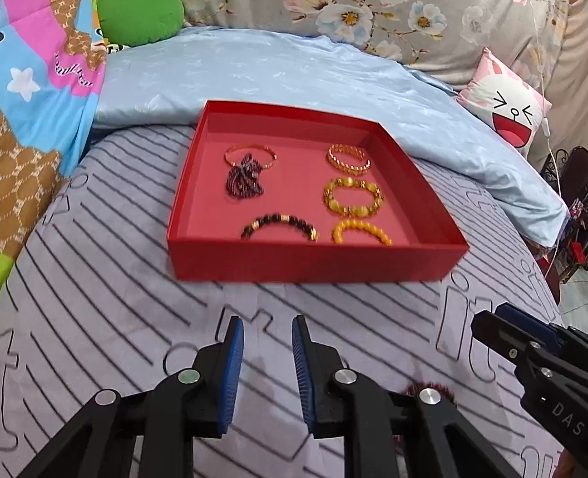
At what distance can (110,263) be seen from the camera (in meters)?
0.184

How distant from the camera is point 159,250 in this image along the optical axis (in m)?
0.205

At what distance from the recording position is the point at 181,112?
319mm

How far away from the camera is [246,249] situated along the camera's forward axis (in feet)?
0.556

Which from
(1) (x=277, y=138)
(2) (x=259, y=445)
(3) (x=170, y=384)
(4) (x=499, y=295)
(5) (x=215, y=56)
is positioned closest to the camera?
(3) (x=170, y=384)

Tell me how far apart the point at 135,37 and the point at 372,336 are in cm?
95.1

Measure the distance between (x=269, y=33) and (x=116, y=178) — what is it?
877 mm

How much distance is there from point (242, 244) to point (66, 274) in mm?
150

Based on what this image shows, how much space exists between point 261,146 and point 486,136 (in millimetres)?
757

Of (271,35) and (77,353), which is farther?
(271,35)

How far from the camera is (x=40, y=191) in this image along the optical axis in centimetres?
20.7

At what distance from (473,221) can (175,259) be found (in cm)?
37.4

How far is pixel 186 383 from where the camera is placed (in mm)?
68

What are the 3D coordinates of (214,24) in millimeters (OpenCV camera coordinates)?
(-272, -816, 792)

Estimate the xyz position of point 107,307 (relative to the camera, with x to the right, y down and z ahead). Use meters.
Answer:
(-0.131, 0.048, 0.161)

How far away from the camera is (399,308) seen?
0.702 ft

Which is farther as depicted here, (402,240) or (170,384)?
(402,240)

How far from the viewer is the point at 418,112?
21.47 inches

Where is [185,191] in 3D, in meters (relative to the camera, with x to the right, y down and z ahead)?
(-0.087, -0.040, 0.212)

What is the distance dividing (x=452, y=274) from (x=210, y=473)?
27.2cm

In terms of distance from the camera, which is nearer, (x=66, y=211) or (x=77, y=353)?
(x=77, y=353)

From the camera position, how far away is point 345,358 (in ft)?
0.582

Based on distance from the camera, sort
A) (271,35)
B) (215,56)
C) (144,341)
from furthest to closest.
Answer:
1. (271,35)
2. (215,56)
3. (144,341)
